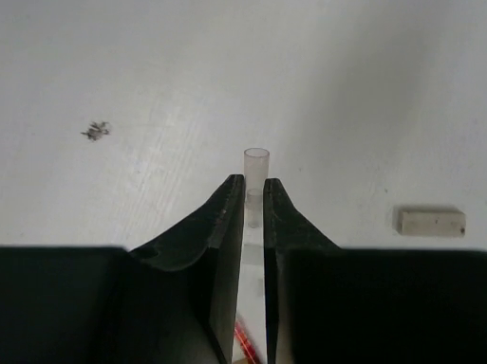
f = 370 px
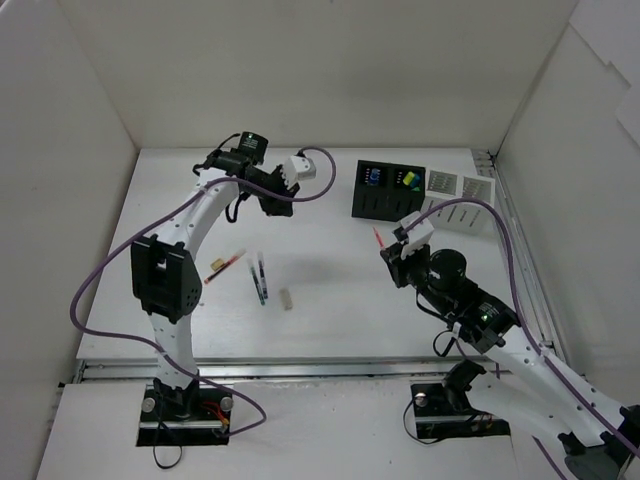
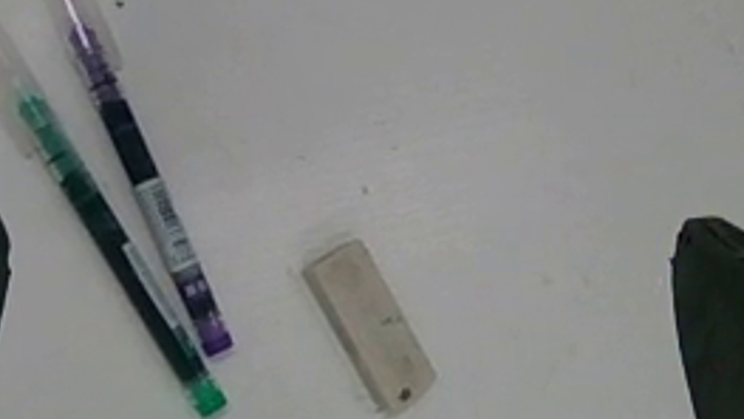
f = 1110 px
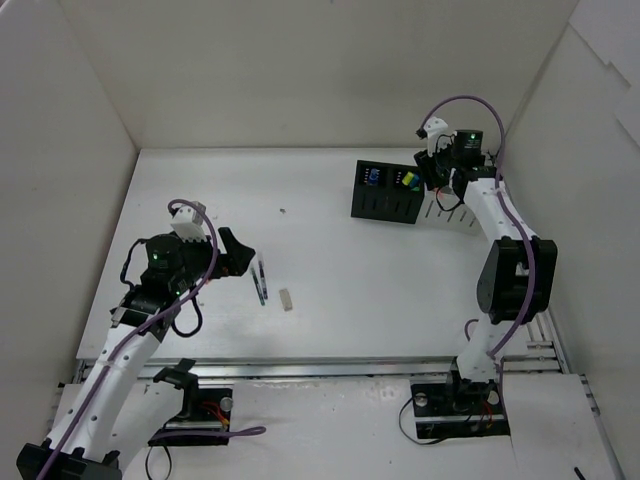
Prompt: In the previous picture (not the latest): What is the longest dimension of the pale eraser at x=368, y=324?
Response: about 5.7cm

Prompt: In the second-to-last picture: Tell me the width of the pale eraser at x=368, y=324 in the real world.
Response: about 2.2cm

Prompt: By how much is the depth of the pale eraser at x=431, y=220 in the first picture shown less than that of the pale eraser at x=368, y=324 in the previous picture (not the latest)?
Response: 5.4cm

